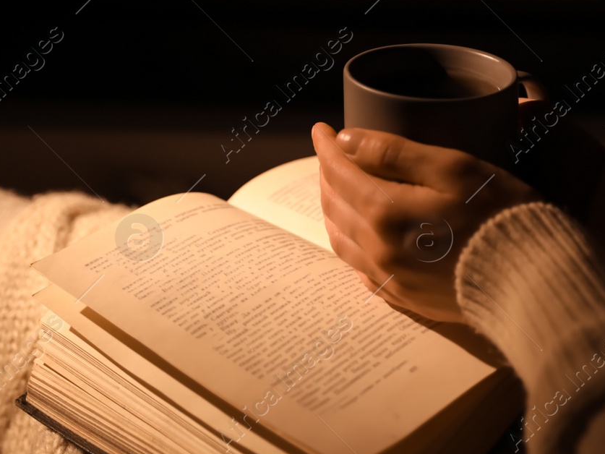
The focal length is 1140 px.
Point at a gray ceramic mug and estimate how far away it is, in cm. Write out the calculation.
Location: (434, 97)
Endpoints: (345, 78), (515, 113)
Size in the image = √((515 - 345)² + (113 - 78)²) = 174 px
Actual size ≈ 8.5 cm
Distance = focal length × actual size / size in the image = 1140 × 8.5 / 174 = 55.7 cm
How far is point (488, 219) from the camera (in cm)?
51.5
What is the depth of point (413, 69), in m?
0.585
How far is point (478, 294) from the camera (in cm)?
51.1
